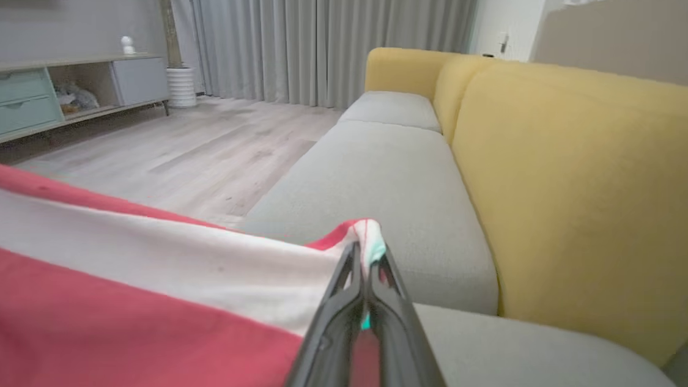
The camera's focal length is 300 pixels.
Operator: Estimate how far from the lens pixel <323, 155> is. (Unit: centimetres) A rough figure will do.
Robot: 100 centimetres from the camera.
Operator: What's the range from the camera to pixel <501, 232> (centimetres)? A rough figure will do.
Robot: Depth: 63 centimetres.
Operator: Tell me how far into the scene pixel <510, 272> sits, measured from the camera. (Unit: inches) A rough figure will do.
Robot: 22 inches.
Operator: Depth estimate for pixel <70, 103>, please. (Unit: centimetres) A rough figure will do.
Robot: Pixel <70, 103> sits about 215 centimetres away.
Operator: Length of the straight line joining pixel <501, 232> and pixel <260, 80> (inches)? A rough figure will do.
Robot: Roughly 141 inches.
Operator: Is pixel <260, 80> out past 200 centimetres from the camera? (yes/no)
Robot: yes
